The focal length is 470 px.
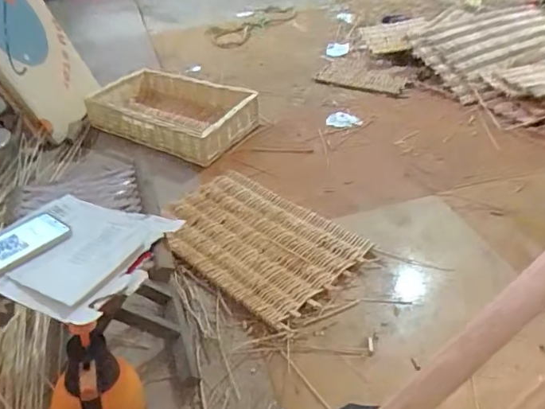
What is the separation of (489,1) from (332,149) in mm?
1349

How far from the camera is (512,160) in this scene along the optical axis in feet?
4.40

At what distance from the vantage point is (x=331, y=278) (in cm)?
101.9

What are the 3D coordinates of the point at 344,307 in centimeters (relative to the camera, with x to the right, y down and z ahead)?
(14.7, 21.3, 97.7)

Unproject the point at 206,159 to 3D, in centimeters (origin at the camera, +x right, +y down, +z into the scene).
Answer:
(-19.4, -13.2, 136.6)

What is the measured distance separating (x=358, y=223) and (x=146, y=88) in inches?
37.22

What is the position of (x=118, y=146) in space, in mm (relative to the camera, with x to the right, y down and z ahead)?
(-490, -184, 1473)

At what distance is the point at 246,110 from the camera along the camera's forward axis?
1.41 meters

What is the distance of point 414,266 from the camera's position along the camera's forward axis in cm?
104.8

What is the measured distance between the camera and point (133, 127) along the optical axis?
4.711 feet

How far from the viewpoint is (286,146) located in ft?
4.71

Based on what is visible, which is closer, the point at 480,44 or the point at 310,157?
the point at 310,157

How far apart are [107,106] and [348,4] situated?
133.8 cm

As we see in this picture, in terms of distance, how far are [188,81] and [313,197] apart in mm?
613

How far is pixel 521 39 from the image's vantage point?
1.67 m

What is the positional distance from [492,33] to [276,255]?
3.914 feet

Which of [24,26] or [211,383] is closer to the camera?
[211,383]

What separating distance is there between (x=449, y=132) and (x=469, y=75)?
0.23 m

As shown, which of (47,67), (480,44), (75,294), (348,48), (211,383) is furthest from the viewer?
(348,48)

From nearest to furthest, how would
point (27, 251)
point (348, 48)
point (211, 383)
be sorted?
1. point (27, 251)
2. point (211, 383)
3. point (348, 48)

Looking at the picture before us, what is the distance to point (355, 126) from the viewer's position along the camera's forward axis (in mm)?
1512

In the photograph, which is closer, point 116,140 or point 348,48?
point 116,140

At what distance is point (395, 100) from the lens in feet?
5.25
